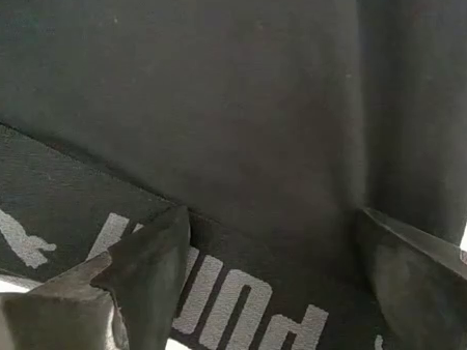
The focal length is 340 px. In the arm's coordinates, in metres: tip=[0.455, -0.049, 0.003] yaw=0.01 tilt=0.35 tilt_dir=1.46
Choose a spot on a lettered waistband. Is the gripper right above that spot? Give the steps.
Lettered waistband: at (216, 298)
Spot straight below the gripper: (271, 224)
Error right in the image ≈ -0.017 m
Error up in the image ≈ -0.022 m
Image right, in the arm's axes = (cos(yaw), sin(yaw)) = (cos(0.01), sin(0.01)) = (1.000, 0.010)
Image up, in the arm's axes = (-sin(yaw), cos(yaw)) = (-0.010, 1.000)
Move = error right × image right + error up × image up = -0.017 × (1.000, 0.010) + (-0.022) × (-0.010, 1.000) = (-0.017, -0.022) m
New position = tip + move = (0.455, -0.049) + (-0.017, -0.022) = (0.438, -0.071) m
Distance to move = √((-0.017)² + (-0.022)²) = 0.028 m
Lined up (within 0.02 m)? 0.028 ≥ 0.02, so no
